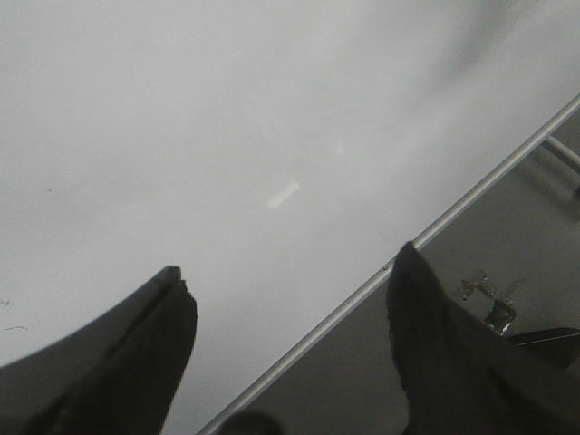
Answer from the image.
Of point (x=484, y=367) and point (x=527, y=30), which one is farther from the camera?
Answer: Comparing how far point (x=527, y=30) and point (x=484, y=367) are from the camera, the farther is point (x=527, y=30).
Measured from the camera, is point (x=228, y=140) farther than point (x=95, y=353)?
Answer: yep
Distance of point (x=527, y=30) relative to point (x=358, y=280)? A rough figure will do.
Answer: As the crow flies, point (x=358, y=280) to point (x=527, y=30) is 278 millimetres.
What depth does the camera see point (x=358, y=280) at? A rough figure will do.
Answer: From where the picture was taken, point (x=358, y=280) is about 432 millimetres away.
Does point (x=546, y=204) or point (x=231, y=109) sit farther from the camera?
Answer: Of point (x=546, y=204) and point (x=231, y=109), the one farther from the camera is point (x=546, y=204).
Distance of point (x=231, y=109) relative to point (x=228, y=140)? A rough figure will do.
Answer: The segment joining point (x=228, y=140) and point (x=231, y=109) has a length of 23 millimetres.
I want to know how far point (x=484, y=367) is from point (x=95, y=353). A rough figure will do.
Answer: The real-world distance between point (x=484, y=367) and point (x=95, y=353) is approximately 65 millimetres.
